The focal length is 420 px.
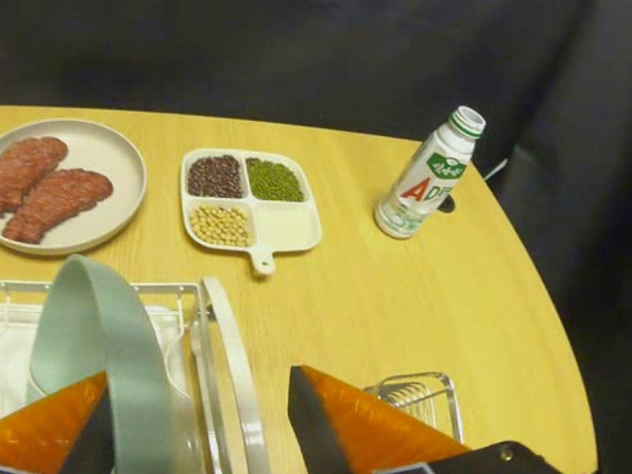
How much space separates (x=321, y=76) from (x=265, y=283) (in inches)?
16.73

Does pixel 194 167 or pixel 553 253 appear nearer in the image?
pixel 194 167

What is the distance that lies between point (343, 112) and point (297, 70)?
13.6 centimetres

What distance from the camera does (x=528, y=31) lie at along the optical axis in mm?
651

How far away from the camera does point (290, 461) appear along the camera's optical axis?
0.310m

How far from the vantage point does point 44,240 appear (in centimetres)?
34.4

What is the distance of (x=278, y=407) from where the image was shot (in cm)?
33.7

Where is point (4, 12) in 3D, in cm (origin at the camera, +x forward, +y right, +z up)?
(36.4, -39.3, 34.6)

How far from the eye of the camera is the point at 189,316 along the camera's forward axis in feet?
1.144

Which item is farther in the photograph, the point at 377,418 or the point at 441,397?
the point at 441,397

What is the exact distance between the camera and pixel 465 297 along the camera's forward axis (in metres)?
0.498

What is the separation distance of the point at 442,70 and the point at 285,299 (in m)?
0.568

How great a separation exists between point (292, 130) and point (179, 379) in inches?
16.54

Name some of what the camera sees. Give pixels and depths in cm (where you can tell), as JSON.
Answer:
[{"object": "plate", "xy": [138, 392]}, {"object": "small white bottle", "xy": [429, 175], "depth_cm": 43.7}, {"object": "small wire basket", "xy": [421, 401]}, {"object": "grey dish", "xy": [121, 175], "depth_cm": 42.2}, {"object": "white divided tray", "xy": [288, 226], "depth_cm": 45.5}]

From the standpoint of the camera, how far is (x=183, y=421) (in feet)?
0.956

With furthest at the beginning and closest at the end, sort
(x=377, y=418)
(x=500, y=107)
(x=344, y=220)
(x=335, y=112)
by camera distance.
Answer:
1. (x=500, y=107)
2. (x=335, y=112)
3. (x=344, y=220)
4. (x=377, y=418)

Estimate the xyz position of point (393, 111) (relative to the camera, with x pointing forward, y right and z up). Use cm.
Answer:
(74.8, 15.4, 26.3)

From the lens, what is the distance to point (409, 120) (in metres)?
0.775
